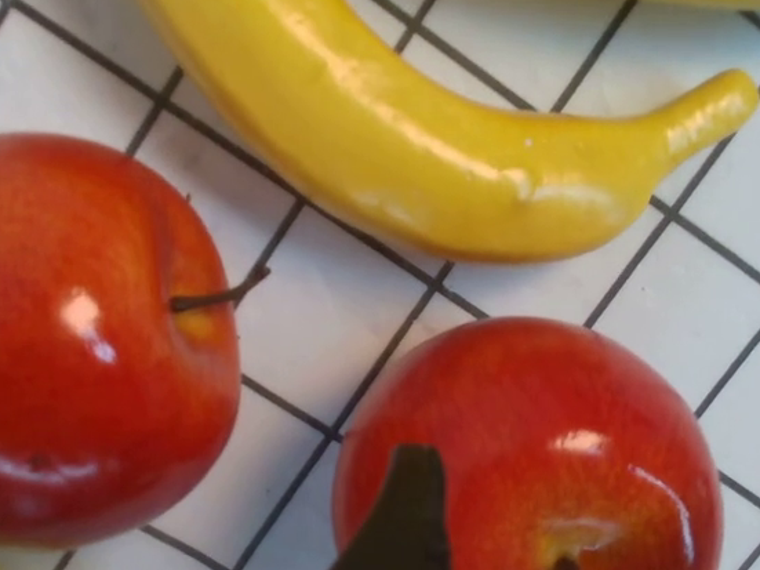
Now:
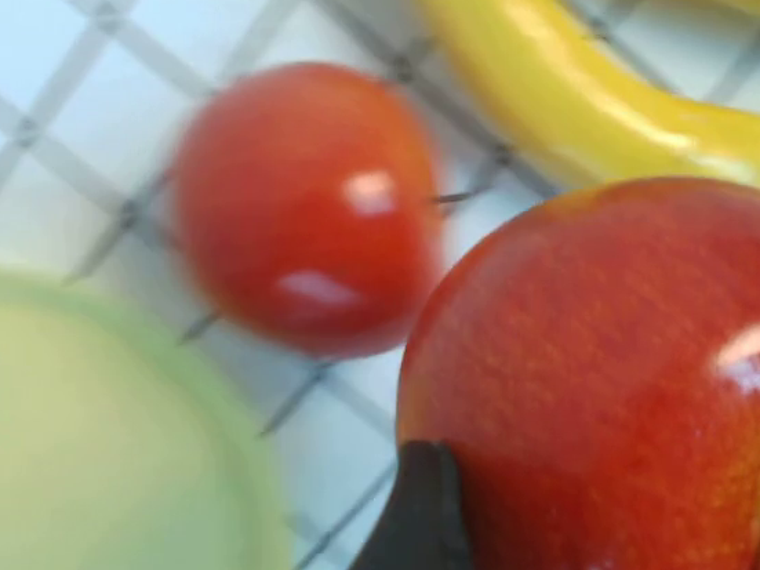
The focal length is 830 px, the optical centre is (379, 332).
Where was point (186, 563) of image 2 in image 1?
out of view
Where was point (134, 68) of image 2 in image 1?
out of view
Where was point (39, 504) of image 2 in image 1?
out of view
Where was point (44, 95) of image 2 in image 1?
out of view
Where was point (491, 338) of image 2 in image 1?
moved
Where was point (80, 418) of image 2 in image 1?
out of view
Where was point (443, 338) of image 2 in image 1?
moved
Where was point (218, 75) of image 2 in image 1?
out of view
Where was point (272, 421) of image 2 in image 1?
out of view
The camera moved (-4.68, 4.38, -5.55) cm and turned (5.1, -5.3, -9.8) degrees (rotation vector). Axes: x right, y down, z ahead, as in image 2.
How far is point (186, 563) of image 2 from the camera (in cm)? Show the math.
In image 1: out of view, so can't triangulate
Depth by eye ≈ 29.6 cm
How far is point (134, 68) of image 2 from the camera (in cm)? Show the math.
In image 1: out of view, so can't triangulate
Depth by eye ≈ 27.1 cm
